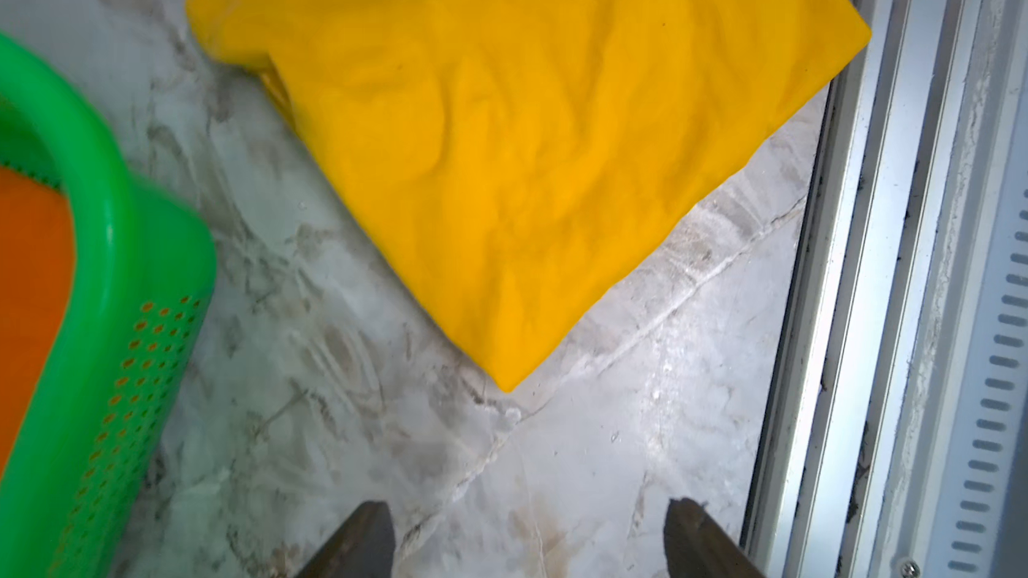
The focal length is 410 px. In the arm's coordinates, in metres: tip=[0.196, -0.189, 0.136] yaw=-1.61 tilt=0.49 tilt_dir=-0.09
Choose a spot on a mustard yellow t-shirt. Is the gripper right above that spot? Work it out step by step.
Mustard yellow t-shirt: pixel (525, 72)
Going straight down, the gripper lands at: (527, 390)
Offset right in the image ≈ -0.001 m
Offset up in the image ≈ 0.153 m
Image right, in the arm's axes = (cos(yaw), sin(yaw)) = (cos(-1.61), sin(-1.61)) = (-0.039, -0.999)
Image up, in the arm's axes = (-sin(yaw), cos(yaw)) = (0.999, -0.039)
Move = offset right × image right + offset up × image up = -0.001 × (-0.039, -0.999) + 0.153 × (0.999, -0.039) = (0.153, -0.005) m
Target = tip + move = (0.196, -0.189) + (0.153, -0.005) = (0.349, -0.194) m
Distance to move = √(0.153² + (-0.005)²) = 0.153 m
Lined up (within 0.02 m)? 0.153 ≥ 0.02, so no
